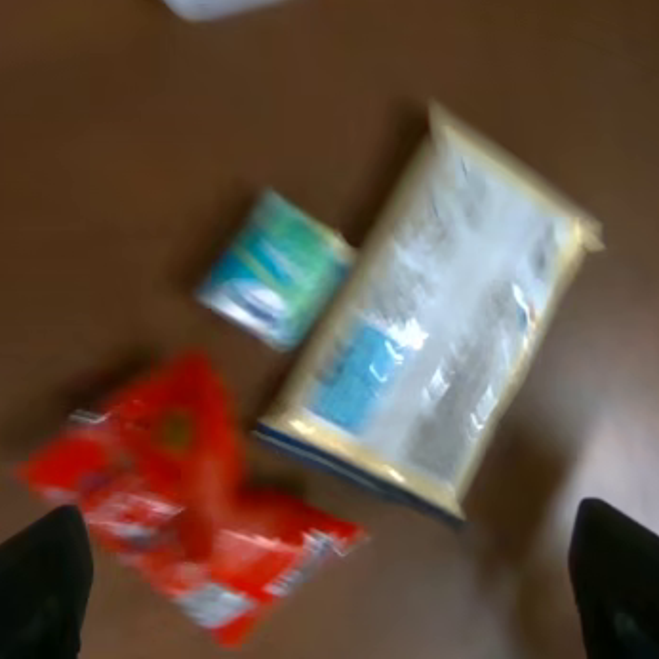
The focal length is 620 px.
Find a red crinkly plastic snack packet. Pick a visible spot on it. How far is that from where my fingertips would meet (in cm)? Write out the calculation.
Where the fingertips would meet: pixel (328, 536), depth ~ 9.5 cm
Red crinkly plastic snack packet: pixel (225, 543), depth ~ 31.3 cm
Ahead = object depth - fingertip depth = 31.3 - 9.5 = 21.8 cm
Right of the fingertips ~ -5.4 cm
Down from the fingertips ~ 8.1 cm
Straight-line distance = sqrt(ahead**2 + right**2 + down**2) = sqrt(21.8**2 + (-5.4)**2 + 8.1**2) = 23.9 cm
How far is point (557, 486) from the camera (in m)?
0.422
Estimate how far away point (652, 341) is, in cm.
43.8
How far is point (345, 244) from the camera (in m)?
0.363
